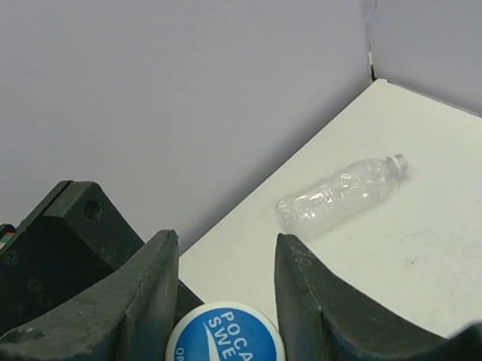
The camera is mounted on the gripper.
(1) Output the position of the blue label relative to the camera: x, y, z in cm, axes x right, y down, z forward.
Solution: (-0.2, 4.0, 11.7)
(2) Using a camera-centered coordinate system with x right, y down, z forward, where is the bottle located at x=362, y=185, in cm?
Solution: (20.3, 0.9, 79.5)
